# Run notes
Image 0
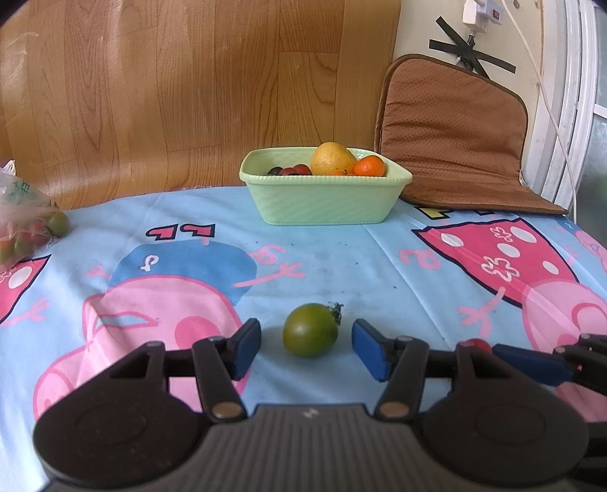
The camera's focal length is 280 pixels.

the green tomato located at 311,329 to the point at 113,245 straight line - 22.7 centimetres
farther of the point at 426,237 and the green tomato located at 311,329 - the point at 426,237
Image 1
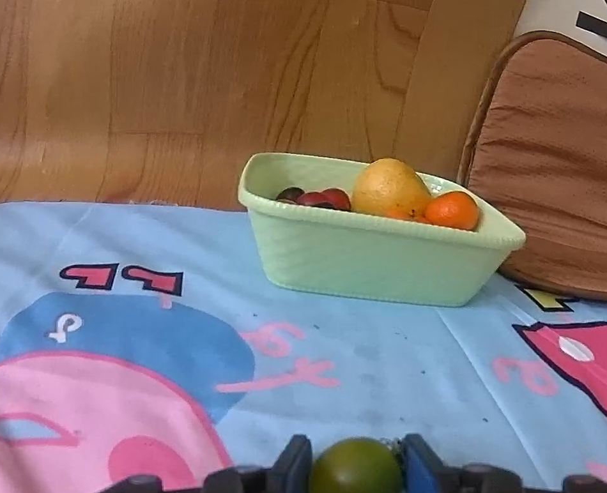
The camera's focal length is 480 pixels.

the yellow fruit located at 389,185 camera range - 33.9 centimetres
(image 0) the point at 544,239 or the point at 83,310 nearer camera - the point at 83,310
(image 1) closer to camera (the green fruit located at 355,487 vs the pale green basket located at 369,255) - the green fruit
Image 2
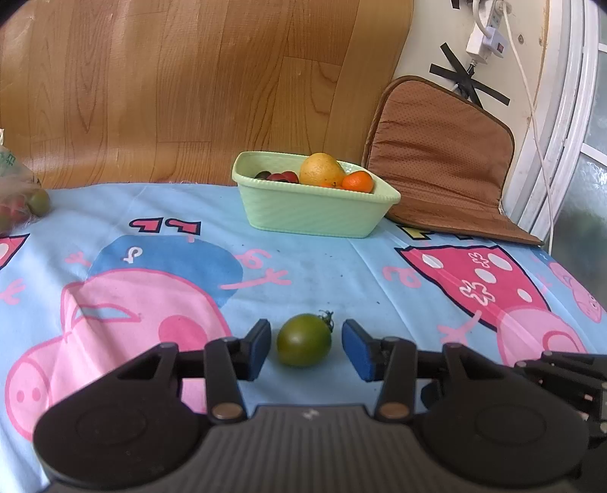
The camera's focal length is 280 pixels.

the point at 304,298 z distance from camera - 19.7 centimetres
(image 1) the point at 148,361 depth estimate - 19.6 centimetres
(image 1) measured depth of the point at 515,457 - 16.4 centimetres
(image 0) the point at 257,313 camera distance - 17.6 centimetres
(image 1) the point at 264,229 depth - 25.4 centimetres
